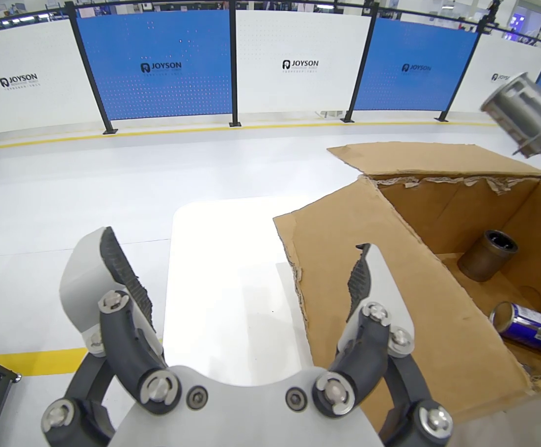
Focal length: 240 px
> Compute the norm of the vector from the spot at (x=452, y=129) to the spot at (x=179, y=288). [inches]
~158.8 inches
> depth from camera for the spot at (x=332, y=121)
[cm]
~308.8 centimetres
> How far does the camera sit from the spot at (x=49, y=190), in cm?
~160.5 centimetres
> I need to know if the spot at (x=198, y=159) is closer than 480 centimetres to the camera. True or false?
true
